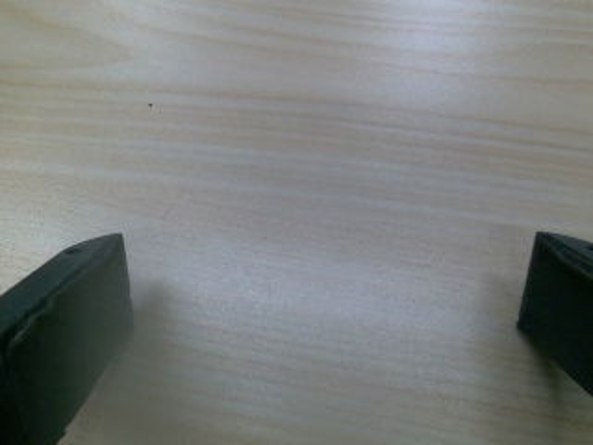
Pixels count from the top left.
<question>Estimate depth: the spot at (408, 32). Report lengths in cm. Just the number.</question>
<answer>16.9</answer>
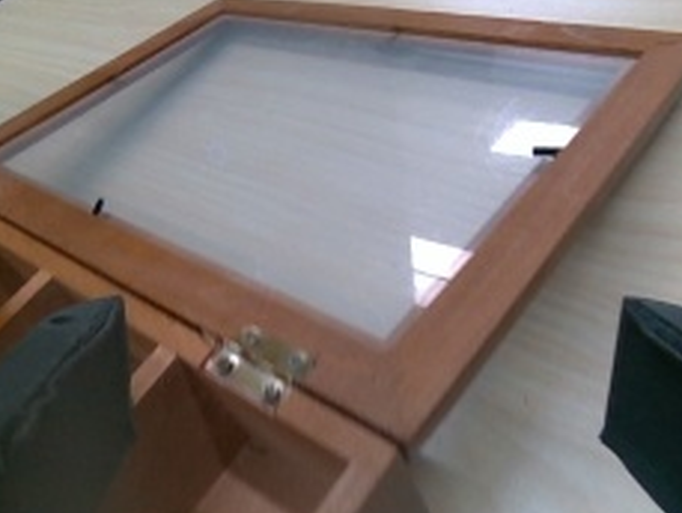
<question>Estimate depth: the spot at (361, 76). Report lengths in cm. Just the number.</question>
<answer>30.6</answer>
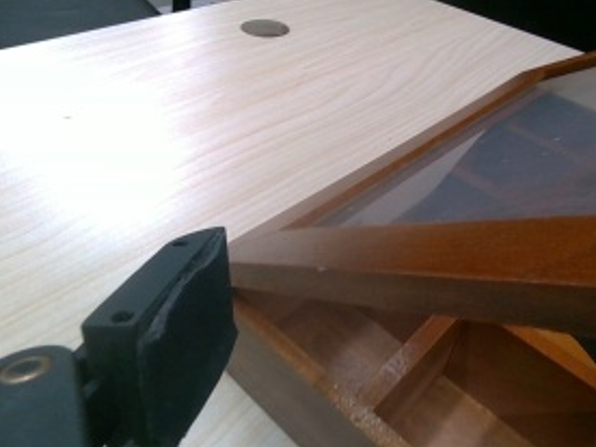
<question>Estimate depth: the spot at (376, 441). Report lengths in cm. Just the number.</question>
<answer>12.6</answer>
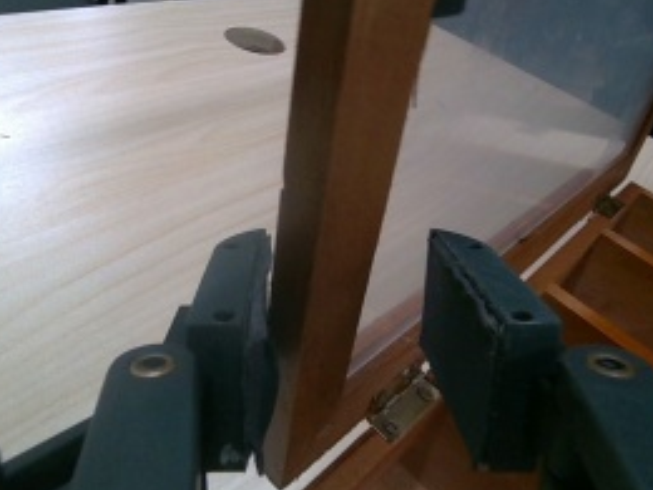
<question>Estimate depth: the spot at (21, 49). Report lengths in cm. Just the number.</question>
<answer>31.9</answer>
